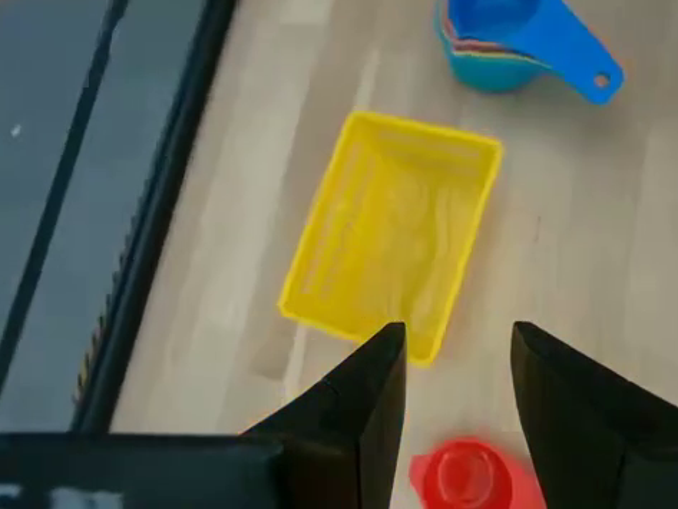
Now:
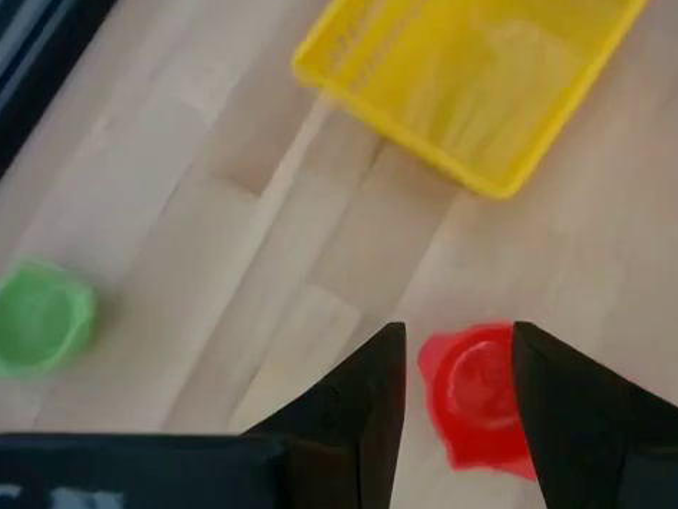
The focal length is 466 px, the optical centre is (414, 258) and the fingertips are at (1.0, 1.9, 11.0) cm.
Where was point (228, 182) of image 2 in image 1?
[260, 376]
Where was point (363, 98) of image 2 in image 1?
[325, 322]
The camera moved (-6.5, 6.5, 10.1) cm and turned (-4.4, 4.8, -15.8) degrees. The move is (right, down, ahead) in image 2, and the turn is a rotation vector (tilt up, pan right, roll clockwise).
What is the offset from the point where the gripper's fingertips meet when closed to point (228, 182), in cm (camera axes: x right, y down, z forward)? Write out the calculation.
Same point in image 1: (260, 376)
Lens distortion: small
Without the rotation = (260, 376) rotated by (4.4, -4.8, 15.8) degrees = (196, 290)
Disparity in y = 290 - 182 = 108 px
Pixels from centre = 290 - 258 = 32 px
Depth = (focal length * move down - pixels from centre * move ahead) / disparity = (466 * 6.5 - 32 * 10.1) / 108 = (3029 - 323.2) / 108 = 2705.8 / 108 = 25.1 cm
Right of the camera = (x - centre x) * depth / focal length = (228 - 414) * 25.1 / 466 = -10.0 cm
Down from the camera = (y - centre y) * depth / focal length = (182 - 258) * 25.1 / 466 = -4.1 cm
Offset = (right, down, depth) - fingertips = (-10.0, -4.1, 25.1) - (1.0, 1.9, 11.0) = (-11.0, -6.0, 14.1) cm
Between the fingers? no
